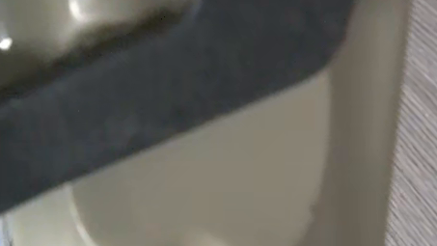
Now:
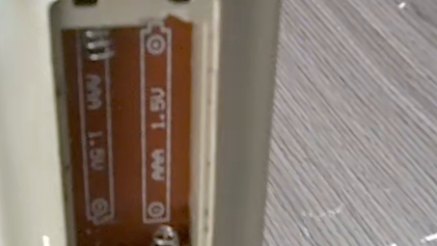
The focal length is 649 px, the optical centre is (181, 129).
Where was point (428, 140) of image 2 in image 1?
out of view
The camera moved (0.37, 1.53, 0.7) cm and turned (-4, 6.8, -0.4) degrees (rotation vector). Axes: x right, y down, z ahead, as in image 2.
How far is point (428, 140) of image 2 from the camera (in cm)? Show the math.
In image 1: out of view, so can't triangulate
Depth ≈ 23.0 cm
